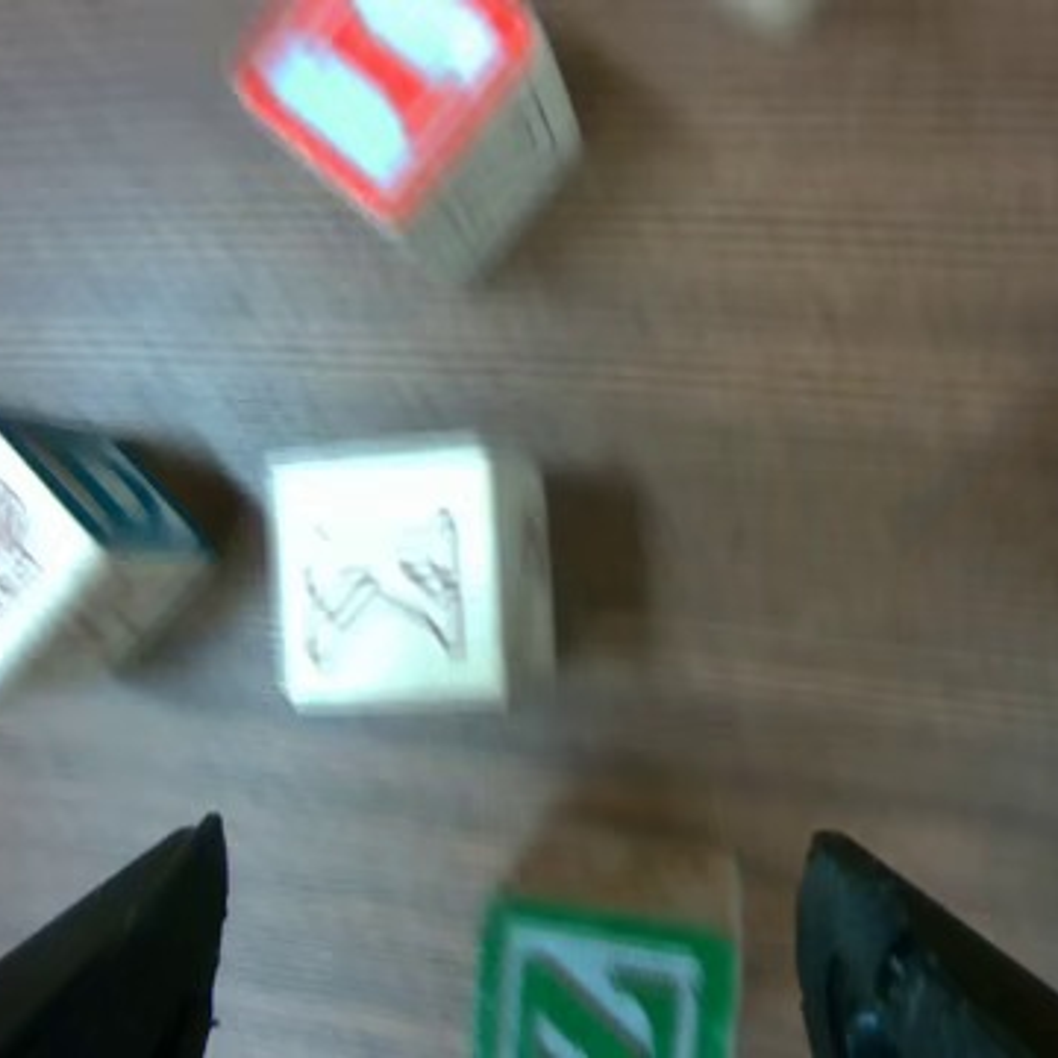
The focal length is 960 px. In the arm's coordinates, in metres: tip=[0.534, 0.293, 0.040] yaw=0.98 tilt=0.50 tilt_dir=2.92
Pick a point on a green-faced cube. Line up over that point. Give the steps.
Green-faced cube: at (27, 553)
Where the gripper would land: (572, 773)
Gap right in the image: about -0.068 m
Gap up in the image: about 0.031 m
Image right, in the arm's axes = (cos(yaw), sin(yaw)) = (cos(0.98), sin(0.98)) = (0.557, 0.830)
Image up, in the arm's axes = (-sin(yaw), cos(yaw)) = (-0.830, 0.557)
Move = gap right * image right + gap up * image up = -0.068 * (0.557, 0.830) + 0.031 * (-0.830, 0.557) = (-0.064, -0.039) m
New position = tip + move = (0.534, 0.293) + (-0.064, -0.039) = (0.470, 0.254) m
Length of the move = sqrt((-0.064)^2 + (-0.039)^2) = 0.075 m
Lined up before the move (within 0.02 m)? 0.075 >= 0.02, so no
